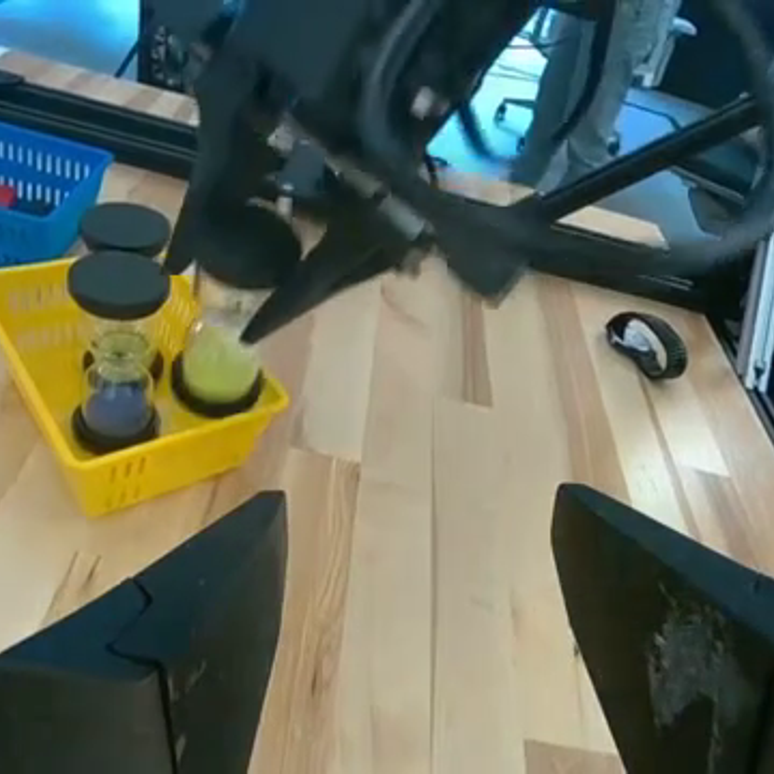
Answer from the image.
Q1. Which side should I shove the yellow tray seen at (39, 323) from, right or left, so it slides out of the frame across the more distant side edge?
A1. left

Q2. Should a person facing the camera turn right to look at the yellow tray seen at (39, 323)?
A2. yes

